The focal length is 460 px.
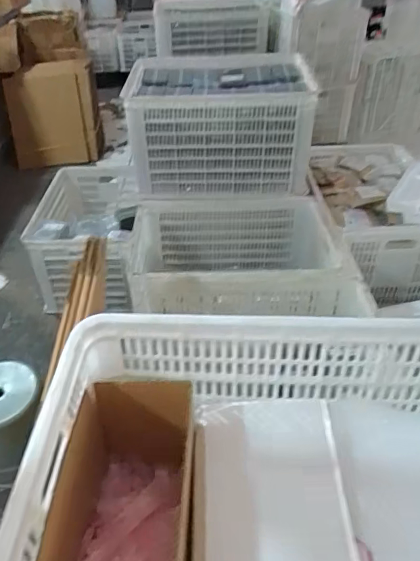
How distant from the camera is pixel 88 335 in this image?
2.200ft

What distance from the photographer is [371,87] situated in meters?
2.167

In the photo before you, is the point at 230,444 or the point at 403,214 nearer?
the point at 230,444

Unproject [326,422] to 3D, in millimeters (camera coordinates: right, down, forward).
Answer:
(167, 205, 691)

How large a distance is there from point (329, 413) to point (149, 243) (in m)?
1.016

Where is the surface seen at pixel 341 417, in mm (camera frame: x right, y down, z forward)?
(192, 200, 702)

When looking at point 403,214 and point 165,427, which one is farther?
point 403,214

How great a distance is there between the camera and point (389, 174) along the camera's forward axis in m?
1.640

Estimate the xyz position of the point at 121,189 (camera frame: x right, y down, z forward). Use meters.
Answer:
(-0.389, -0.398, 1.959)

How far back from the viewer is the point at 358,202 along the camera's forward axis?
148.6cm

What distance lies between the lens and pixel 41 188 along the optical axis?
2409 millimetres

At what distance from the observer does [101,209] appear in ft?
6.678

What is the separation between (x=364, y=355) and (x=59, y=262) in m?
1.142

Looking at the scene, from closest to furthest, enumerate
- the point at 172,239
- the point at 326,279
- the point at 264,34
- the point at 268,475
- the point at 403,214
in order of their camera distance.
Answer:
1. the point at 268,475
2. the point at 326,279
3. the point at 403,214
4. the point at 172,239
5. the point at 264,34

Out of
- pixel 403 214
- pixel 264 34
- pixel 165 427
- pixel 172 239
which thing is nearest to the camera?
pixel 165 427

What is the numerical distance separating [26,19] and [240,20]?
4.130 ft

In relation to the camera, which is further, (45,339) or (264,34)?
(264,34)

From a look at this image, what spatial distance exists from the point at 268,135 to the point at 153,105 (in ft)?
1.134

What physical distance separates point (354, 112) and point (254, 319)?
1850 mm

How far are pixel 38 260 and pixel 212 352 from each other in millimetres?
1045

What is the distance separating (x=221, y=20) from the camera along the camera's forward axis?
196.1 centimetres

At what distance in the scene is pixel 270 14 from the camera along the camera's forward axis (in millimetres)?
1953

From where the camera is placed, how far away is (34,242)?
59.36 inches
